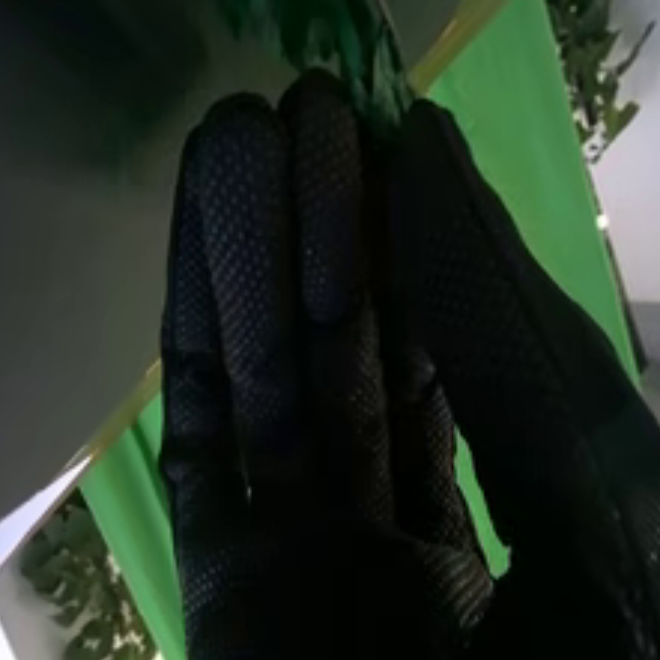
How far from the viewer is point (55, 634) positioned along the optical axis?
261.8 centimetres

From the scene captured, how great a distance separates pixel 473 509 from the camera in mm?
1366

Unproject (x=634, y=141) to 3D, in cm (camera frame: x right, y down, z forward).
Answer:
(211.0, -73.4, 230.3)

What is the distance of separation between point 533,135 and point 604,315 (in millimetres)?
452

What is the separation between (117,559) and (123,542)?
1.80 inches

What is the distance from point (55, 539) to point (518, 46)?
3492 millimetres

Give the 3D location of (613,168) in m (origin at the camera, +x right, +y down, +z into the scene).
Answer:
(2.069, -0.662, 2.422)

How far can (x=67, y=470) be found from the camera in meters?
0.32

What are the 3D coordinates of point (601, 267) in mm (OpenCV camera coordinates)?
(986, -128, 1206)

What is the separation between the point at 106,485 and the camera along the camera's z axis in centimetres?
136.7

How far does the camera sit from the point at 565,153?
1.19 m

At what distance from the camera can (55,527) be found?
8.627ft

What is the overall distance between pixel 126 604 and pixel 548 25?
3508 millimetres

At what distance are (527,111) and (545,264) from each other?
1.027ft

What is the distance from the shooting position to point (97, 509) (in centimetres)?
136.2

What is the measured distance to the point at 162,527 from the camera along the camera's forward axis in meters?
1.39

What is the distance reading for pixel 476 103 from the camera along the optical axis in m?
1.19
